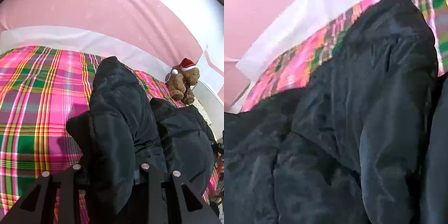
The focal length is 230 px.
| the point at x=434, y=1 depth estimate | 430 mm |
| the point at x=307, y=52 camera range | 732 mm |
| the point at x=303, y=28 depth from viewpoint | 855 mm |
